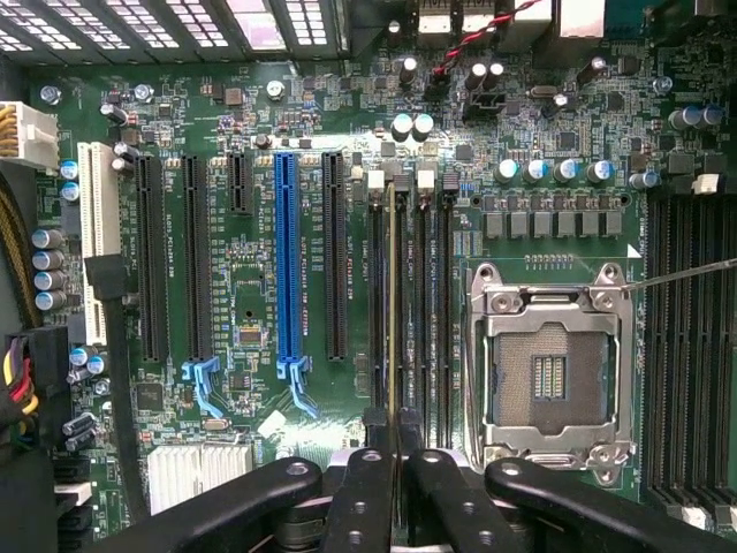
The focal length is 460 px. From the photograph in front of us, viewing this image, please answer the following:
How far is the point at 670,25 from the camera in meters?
0.19

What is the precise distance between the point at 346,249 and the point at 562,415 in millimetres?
123

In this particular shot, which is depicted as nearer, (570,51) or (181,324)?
(570,51)

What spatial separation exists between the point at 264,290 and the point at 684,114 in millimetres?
198

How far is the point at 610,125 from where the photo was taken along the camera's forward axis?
7.86 inches

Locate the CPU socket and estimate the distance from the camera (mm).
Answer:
[553, 375], 203 mm

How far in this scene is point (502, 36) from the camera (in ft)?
0.60

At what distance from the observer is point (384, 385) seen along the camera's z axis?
0.673ft

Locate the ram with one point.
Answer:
(392,300)

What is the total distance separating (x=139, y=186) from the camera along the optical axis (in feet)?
0.64

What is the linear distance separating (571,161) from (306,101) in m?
0.12

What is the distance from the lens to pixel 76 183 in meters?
0.20

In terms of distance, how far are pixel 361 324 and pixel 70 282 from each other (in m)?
0.13

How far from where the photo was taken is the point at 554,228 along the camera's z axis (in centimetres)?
20.0

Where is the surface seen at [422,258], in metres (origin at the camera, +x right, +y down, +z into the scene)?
(0.024, -0.010, 0.201)

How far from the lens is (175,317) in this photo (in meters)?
0.21

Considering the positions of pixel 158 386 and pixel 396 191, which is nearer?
pixel 396 191

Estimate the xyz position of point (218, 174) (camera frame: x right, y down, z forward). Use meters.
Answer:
(-0.067, -0.048, 0.203)
